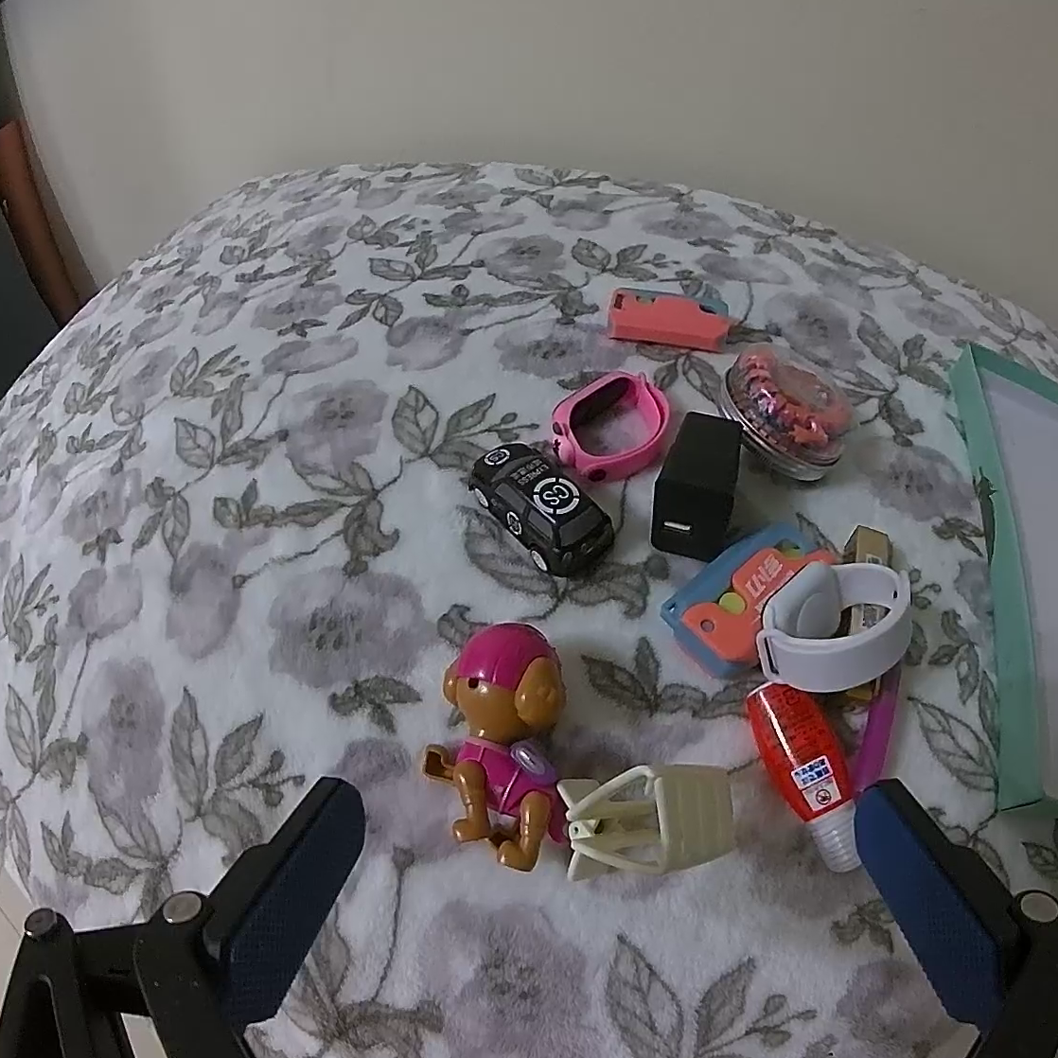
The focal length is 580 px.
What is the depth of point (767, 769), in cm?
20.9
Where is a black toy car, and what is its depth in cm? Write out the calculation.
Location: (537, 502)
Edges: (511, 534), (571, 479)
Apparent span = √((571 − 511)² + (534 − 479)²) = 81 px
Actual span ≈ 3.4 cm
Depth = focal length × actual span ÷ apparent span = 580 × 3.4 ÷ 81 = 24.3 cm
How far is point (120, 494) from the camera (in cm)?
25.6
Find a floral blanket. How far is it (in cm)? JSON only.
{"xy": [201, 575], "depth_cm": 23.5}
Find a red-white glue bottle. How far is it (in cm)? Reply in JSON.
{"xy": [795, 742], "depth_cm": 19.6}
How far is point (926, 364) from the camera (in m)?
0.32
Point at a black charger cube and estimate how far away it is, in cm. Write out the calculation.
Location: (700, 472)
Edges: (657, 478), (735, 492)
Apparent span = √((735 − 657)² + (492 − 478)²) = 79 px
Actual span ≈ 3.0 cm
Depth = focal length × actual span ÷ apparent span = 580 × 3.0 ÷ 79 = 22.0 cm
